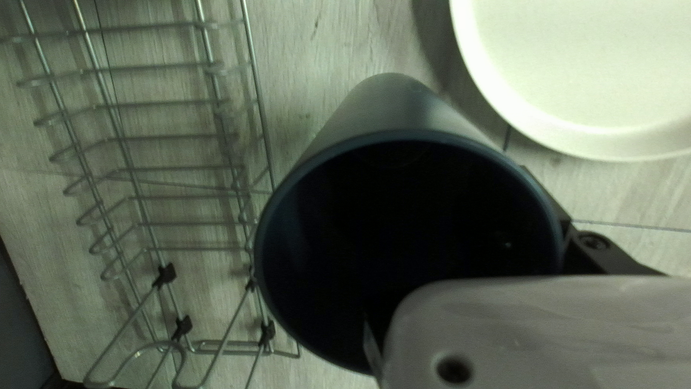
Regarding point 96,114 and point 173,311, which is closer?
point 96,114

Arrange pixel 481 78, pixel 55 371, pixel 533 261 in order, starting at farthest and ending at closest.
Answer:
pixel 55 371, pixel 481 78, pixel 533 261

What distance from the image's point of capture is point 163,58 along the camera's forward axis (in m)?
0.290

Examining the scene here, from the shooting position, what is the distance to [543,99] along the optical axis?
275 mm

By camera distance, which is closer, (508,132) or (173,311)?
(508,132)

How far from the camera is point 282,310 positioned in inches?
4.77

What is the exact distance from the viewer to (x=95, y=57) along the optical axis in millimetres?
294

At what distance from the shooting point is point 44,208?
1.201 ft

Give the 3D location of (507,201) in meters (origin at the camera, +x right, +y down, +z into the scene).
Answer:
(0.053, 0.002, 0.123)

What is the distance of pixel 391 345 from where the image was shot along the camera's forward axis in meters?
0.076

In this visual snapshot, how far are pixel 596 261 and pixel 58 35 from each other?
36.2 cm

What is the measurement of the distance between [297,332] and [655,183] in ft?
1.015

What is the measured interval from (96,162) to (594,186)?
1.348 feet

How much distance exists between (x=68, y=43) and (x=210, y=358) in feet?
1.123

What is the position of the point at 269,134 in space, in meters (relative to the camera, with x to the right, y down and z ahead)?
(-0.059, -0.047, 0.309)

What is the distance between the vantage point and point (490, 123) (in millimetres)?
287

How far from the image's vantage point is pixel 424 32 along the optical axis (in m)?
0.264

